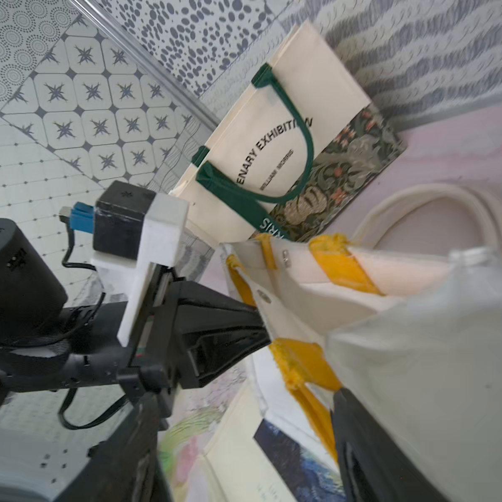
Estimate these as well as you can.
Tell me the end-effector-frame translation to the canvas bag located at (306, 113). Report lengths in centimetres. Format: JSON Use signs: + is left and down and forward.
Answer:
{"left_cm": -9.8, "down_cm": -6.3, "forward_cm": 42.5}
